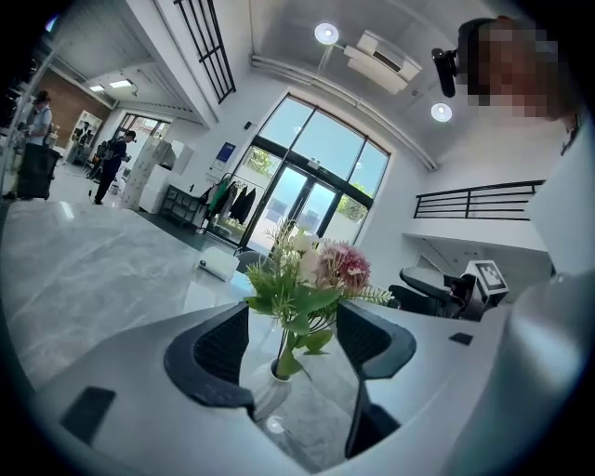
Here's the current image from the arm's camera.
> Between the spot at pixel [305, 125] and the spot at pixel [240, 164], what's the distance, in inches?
My estimate is 85.2 inches.
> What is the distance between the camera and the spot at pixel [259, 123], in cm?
Around 298.4 centimetres.
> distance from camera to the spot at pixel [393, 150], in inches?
140.9 inches, roughly.
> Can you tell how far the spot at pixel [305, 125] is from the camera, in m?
3.430 metres or so.
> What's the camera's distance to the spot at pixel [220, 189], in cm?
That's 268.3 centimetres.
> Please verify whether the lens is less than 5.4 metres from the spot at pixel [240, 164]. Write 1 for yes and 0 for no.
1
